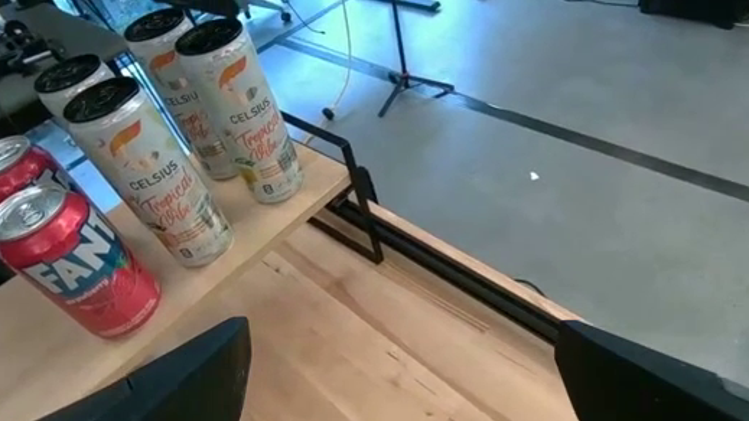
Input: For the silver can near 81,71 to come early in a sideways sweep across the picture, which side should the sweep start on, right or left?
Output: Left.
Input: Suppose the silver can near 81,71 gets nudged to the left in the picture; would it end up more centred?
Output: No.
